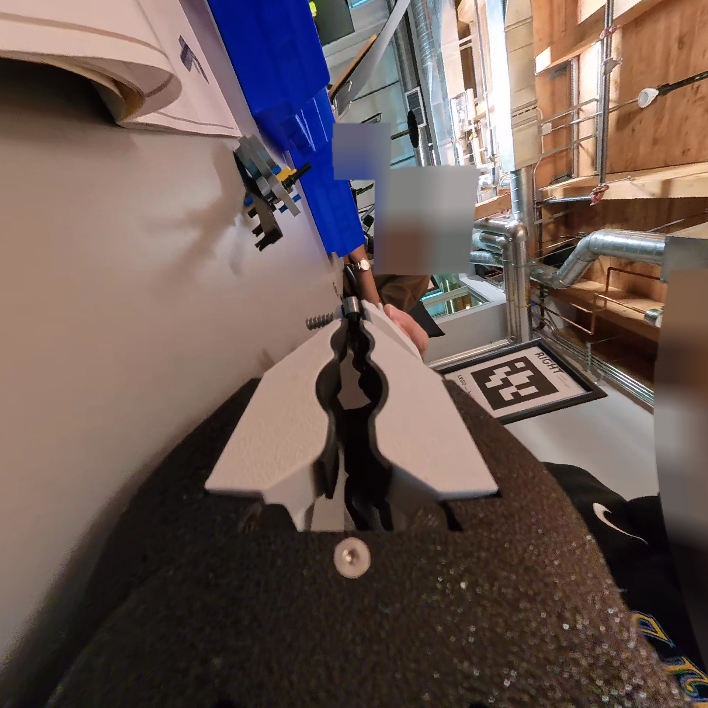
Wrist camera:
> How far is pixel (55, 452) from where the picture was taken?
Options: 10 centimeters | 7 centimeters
7 centimeters
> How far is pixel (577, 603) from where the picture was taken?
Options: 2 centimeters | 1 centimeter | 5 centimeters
5 centimeters
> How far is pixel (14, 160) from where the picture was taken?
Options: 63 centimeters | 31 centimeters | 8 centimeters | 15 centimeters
8 centimeters
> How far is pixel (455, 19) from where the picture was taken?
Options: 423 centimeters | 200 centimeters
423 centimeters
